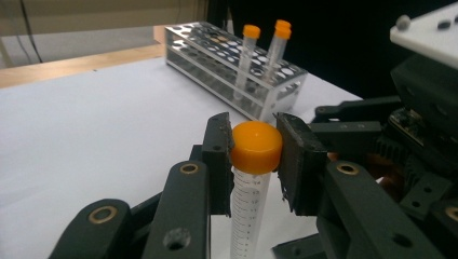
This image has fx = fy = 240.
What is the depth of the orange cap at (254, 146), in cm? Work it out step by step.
Actual size ≈ 1.7 cm
Edges: (234, 145), (279, 149)
Apparent size = √((279 - 234)² + (149 - 145)²) = 45 px
Depth = focal length · actual size / apparent size = 240 · 1.7 / 45 = 9.1 cm
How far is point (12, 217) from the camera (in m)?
0.203
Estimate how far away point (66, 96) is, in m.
0.338
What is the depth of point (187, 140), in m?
0.312
